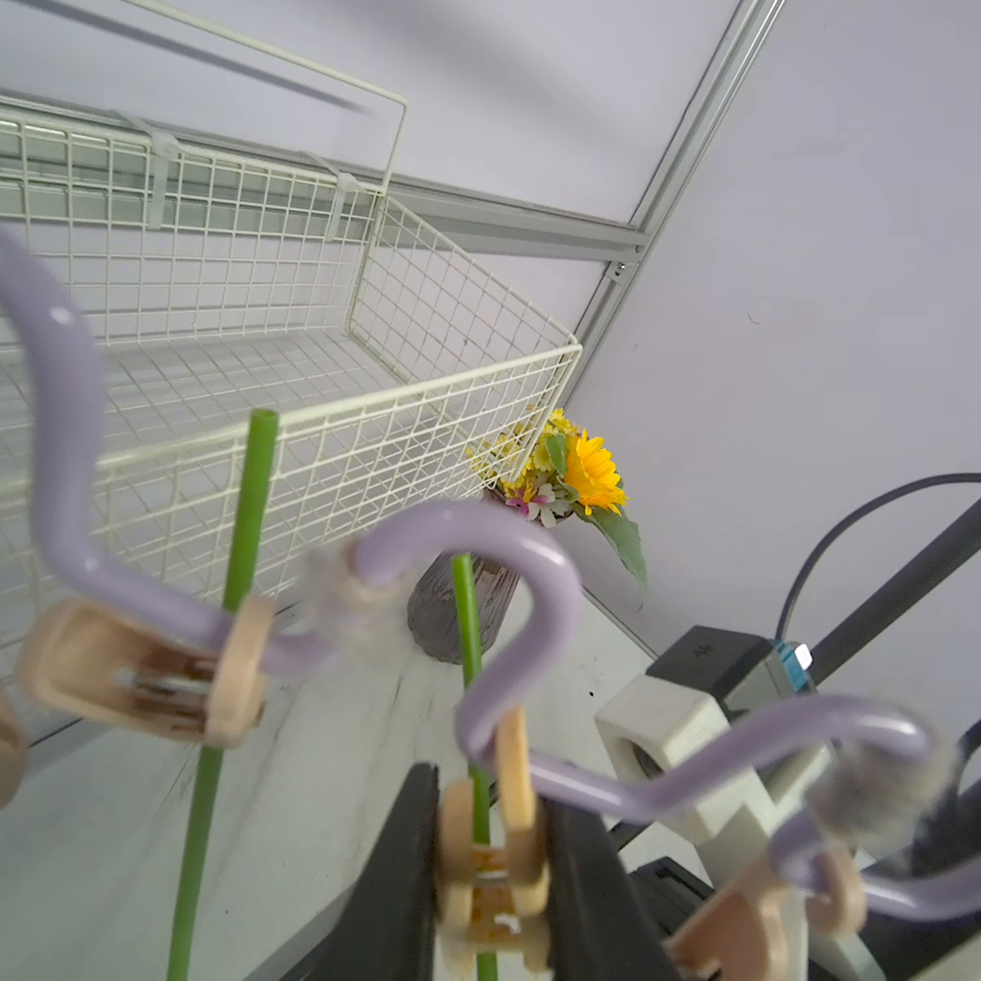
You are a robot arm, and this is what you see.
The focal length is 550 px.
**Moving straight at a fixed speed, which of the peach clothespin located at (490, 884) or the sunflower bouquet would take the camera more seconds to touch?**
The sunflower bouquet

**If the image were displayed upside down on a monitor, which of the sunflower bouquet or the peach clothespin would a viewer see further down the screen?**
The sunflower bouquet

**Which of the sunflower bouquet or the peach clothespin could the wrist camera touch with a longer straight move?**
The sunflower bouquet

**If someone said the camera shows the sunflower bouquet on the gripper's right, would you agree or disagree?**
Agree

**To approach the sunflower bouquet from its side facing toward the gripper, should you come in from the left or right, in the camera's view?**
Left

